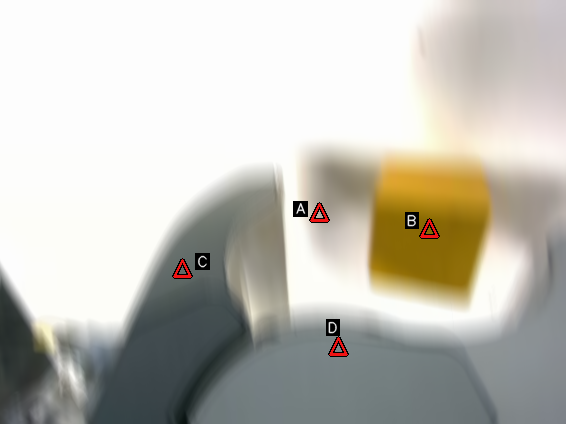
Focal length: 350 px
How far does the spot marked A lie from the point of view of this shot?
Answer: Around 18.0 centimeters.
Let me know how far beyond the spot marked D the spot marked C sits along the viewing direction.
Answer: Around 2.2 centimeters.
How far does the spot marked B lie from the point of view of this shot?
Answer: Around 12.1 centimeters.
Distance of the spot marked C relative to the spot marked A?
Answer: Around 10.9 centimeters.
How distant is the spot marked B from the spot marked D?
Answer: Around 7.8 centimeters.
